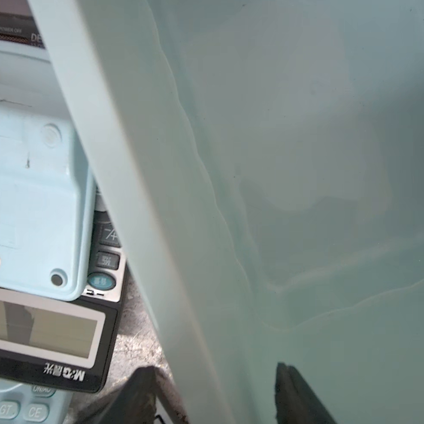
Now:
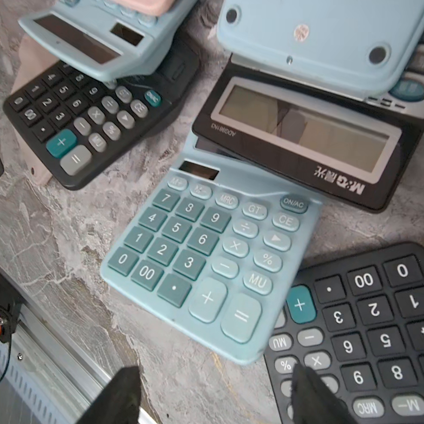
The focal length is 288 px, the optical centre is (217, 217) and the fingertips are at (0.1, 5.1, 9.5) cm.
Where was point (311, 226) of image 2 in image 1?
[59, 408]
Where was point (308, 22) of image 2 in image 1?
out of view
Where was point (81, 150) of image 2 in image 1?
out of view
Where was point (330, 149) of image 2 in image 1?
[54, 344]
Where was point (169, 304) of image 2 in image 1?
out of view
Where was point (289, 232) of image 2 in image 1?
out of view
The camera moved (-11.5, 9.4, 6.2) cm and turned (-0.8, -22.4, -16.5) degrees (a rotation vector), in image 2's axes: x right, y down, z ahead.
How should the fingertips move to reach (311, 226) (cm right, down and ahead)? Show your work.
In image 1: (59, 408)
Lens distortion: small
Without the rotation = (59, 408) rotated by (0.8, 22.4, 16.5) degrees = (146, 346)
Parallax in x = 146 - 311 = -165 px
Pixels from centre = 146 - 217 = -71 px
Depth = (focal length * move right - pixels from centre * move ahead) / parallax = (288 * (-11.5) - (-71) * 6.2) / (-165) = (-3312 - (-440.2)) / (-165) = -2871.8 / (-165) = 17.4 cm
Right of the camera = (x - centre x) * depth / focal length = (311 - 217) * 17.4 / 288 = 5.7 cm
Down from the camera = (y - centre y) * depth / focal length = (226 - 217) * 17.4 / 288 = 0.5 cm
From the fingertips = (right, down, depth) - fingertips = (5.7, 0.5, 17.4) - (0.1, 5.1, 9.5) = (5.6, -4.6, 7.9) cm
Would closing now pinch that exact spot? no
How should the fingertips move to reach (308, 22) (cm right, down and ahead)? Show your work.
In image 1: out of view, so can't triangulate
Depth by eye ≈ 16.8 cm
Right of the camera ≈ 5.3 cm
Down from the camera ≈ -10.6 cm
From the fingertips = (right, down, depth) - fingertips = (5.3, -10.6, 16.8) - (0.1, 5.1, 9.5) = (5.2, -15.7, 7.3) cm
Would closing now pinch that exact spot? no
